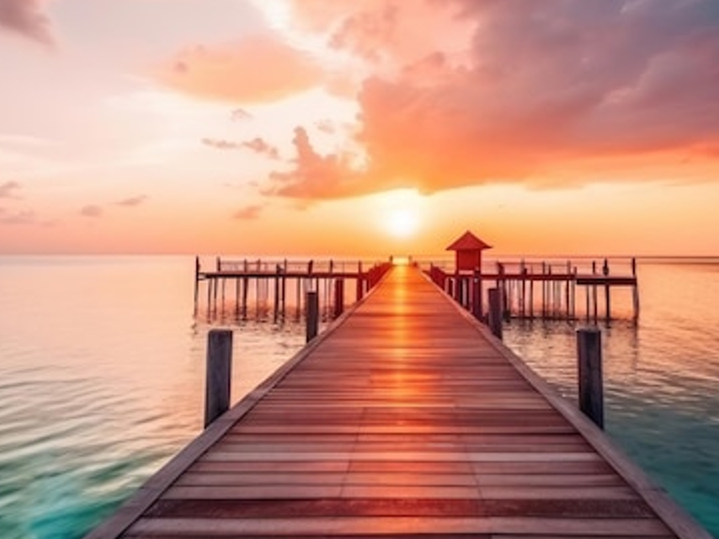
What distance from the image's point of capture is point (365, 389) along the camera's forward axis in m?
7.78

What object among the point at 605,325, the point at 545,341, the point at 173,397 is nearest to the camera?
the point at 173,397

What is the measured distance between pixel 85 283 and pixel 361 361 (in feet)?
264

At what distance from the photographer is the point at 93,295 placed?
59558mm

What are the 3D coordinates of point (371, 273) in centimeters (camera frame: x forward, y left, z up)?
(3222, -79, -21)

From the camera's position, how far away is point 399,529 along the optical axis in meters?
3.83

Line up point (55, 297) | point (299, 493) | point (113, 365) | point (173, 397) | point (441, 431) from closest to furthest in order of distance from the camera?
point (299, 493) < point (441, 431) < point (173, 397) < point (113, 365) < point (55, 297)

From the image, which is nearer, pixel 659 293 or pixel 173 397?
pixel 173 397

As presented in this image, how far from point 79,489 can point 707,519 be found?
35.8 feet

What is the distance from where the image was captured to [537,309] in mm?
47216

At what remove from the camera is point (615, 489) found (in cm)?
434

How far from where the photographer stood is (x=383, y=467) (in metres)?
4.95

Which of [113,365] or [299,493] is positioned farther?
[113,365]

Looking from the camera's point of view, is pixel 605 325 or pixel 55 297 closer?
pixel 605 325

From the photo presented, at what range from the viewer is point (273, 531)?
385 cm

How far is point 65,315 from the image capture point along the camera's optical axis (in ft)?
134

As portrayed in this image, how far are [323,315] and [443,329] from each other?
102 feet

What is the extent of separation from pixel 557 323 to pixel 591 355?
101 ft

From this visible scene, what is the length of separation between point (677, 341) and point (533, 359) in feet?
29.7

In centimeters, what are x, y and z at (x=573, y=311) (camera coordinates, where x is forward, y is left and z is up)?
(4422, -1696, -333)

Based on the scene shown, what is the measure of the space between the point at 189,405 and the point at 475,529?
15.0 metres

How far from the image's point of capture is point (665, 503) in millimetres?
3931

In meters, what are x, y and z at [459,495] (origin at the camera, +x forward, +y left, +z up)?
(4.33, -0.76, -1.66)
